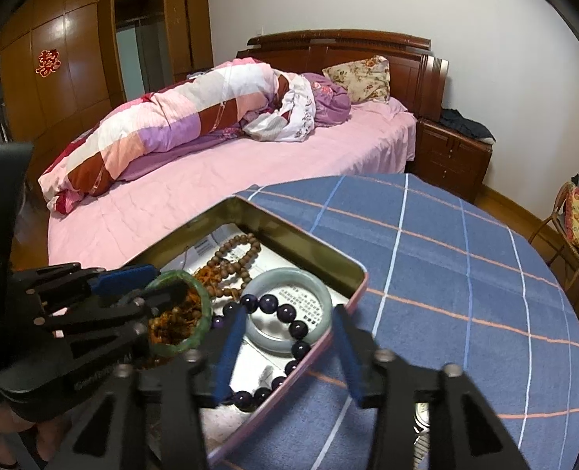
Looking at pixel (426, 279) and pixel (245, 64), what sits nearer the lens is pixel (426, 279).
The depth of pixel (207, 388) is 5.7 cm.
The distance separating pixel (222, 80) and pixel (291, 161) is roughly 42.7 cm.
Pixel (291, 161) has a depth from the camera of 72.5 cm.
The 3D distance between pixel (184, 373) and pixel (426, 279) comes to 22.0 cm.
From the lens, pixel (184, 373) is about 6.0 cm away.
